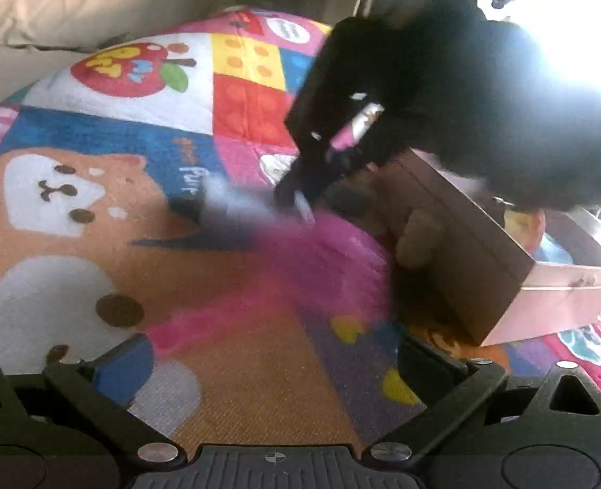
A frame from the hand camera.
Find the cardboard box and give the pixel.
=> (x=484, y=258)
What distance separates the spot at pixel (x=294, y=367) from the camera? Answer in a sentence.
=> The camera is separated from the spot at pixel (x=294, y=367) by 17.9 centimetres.
